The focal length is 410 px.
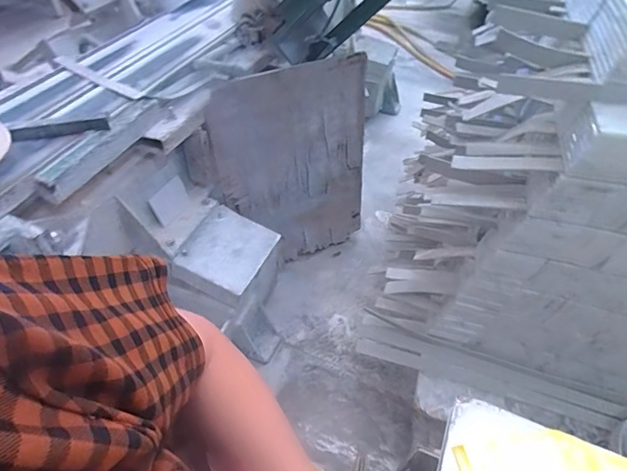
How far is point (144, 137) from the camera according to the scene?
1.083 meters

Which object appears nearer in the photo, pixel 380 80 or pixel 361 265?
pixel 361 265

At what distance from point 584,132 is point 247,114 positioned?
86.8cm

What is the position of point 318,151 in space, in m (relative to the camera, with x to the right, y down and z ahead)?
(0.019, -0.299, 1.474)

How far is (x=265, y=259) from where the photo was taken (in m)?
1.283

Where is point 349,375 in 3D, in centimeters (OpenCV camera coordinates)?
(11.9, 46.3, 136.9)

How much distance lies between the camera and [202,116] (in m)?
1.188

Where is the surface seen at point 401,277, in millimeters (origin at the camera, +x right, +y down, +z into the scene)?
(240, 114, 1134)

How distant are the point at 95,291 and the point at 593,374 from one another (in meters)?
1.215

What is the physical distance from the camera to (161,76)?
47.71 inches

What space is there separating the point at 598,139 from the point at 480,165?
185mm

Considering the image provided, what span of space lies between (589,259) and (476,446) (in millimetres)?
531

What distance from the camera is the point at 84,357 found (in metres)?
0.170

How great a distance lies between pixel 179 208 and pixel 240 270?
0.891 feet

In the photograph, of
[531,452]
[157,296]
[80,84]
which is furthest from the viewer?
[80,84]

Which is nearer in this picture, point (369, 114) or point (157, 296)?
point (157, 296)

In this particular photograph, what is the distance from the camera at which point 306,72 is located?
1244 millimetres

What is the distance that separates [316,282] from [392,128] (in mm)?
1348

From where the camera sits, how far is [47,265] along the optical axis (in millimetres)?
194

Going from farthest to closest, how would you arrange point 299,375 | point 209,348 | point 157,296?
1. point 299,375
2. point 209,348
3. point 157,296

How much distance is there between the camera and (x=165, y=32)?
4.673ft

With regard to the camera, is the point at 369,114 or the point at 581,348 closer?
the point at 581,348

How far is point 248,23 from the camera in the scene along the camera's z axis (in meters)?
1.411
